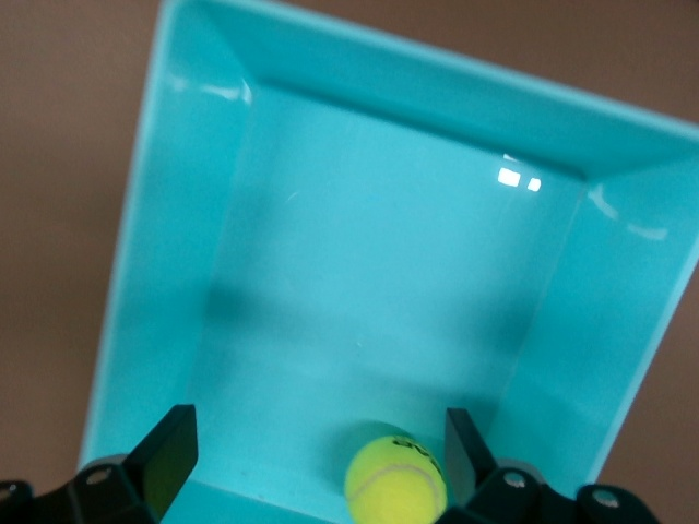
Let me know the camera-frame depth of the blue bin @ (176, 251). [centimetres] The camera is 23.8 cm from the blue bin @ (176, 251).
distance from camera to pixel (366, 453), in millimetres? It's about 258 mm away.
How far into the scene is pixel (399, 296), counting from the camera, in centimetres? I'd estimate 27.2 cm.
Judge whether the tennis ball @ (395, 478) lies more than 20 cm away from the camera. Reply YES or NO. YES
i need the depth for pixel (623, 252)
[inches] It's roughly 8.1 in from the lens.
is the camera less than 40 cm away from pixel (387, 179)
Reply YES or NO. YES
